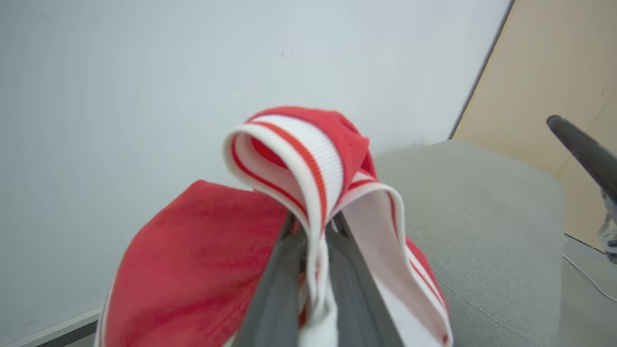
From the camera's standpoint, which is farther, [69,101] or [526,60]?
[526,60]

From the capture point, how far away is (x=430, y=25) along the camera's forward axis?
783mm

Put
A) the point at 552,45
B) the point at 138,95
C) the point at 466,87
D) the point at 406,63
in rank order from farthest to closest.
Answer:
the point at 466,87
the point at 552,45
the point at 406,63
the point at 138,95

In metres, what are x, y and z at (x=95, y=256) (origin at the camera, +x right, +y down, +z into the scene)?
(-0.410, 0.139, 0.436)

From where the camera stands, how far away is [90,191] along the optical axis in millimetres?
382

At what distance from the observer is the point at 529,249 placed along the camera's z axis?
455mm

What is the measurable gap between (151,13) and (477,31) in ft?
4.325

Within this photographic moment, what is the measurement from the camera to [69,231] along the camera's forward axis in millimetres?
387

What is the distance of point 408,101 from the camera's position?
3.087ft

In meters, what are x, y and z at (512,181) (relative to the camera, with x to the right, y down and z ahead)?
(0.657, -0.009, 0.729)

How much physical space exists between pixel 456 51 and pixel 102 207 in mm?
1334

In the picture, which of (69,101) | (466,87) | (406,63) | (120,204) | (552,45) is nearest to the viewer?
(69,101)

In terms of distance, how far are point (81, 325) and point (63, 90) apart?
0.485 m

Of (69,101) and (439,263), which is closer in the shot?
(69,101)

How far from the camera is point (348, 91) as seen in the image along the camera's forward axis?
69.2cm

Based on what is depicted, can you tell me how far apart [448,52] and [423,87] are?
7.22 inches

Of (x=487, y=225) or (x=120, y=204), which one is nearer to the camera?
(x=120, y=204)

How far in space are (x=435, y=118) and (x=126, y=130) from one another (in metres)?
1.301

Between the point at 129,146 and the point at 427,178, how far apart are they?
0.690 metres

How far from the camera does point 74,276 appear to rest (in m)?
0.426

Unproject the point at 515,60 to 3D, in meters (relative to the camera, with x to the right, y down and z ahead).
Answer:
(1.041, -0.623, 1.117)

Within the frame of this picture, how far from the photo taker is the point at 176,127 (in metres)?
0.428

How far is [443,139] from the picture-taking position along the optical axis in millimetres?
1485
